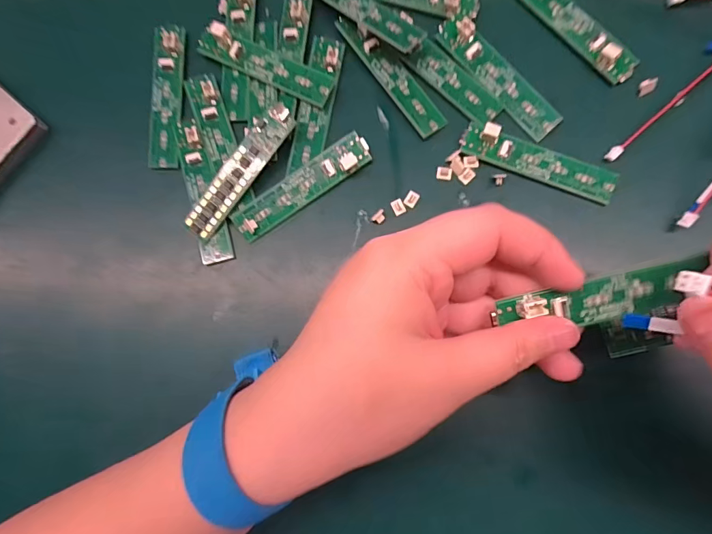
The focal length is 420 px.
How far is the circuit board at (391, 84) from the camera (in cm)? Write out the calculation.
Opposite edges: (341, 17), (433, 135)
True span ≈ 8.3 cm
Span in the image = √((433 - 341)² + (135 - 17)²) = 150 px
Depth = focal length × true span / span in the image = 420 × 8.3 / 150 = 23.2 cm
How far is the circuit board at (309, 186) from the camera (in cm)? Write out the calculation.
Opposite edges: (239, 230), (366, 142)
True span ≈ 8.5 cm
Span in the image = √((366 - 239)² + (230 - 142)²) = 155 px
Depth = focal length × true span / span in the image = 420 × 8.5 / 155 = 23.0 cm
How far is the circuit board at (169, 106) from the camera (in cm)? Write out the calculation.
Opposite edges: (170, 25), (163, 169)
True span ≈ 8.1 cm
Span in the image = √((170 - 163)² + (169 - 25)²) = 144 px
Depth = focal length × true span / span in the image = 420 × 8.1 / 144 = 23.6 cm
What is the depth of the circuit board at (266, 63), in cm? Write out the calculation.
Opposite edges: (202, 34), (329, 95)
True span ≈ 7.9 cm
Span in the image = √((329 - 202)² + (95 - 34)²) = 141 px
Depth = focal length × true span / span in the image = 420 × 7.9 / 141 = 23.5 cm
